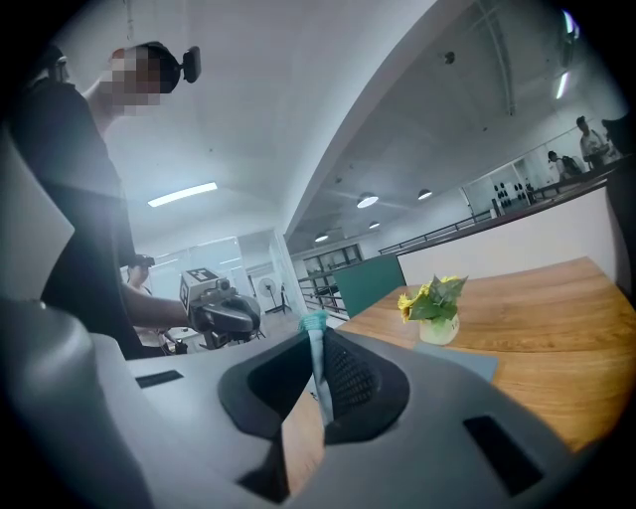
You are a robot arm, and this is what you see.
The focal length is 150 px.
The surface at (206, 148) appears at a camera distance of 1.77 m.
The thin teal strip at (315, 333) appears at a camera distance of 0.10 m.
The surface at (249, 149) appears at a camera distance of 2.16 m.
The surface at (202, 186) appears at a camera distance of 1.88 m.
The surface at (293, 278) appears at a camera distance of 3.50 m.
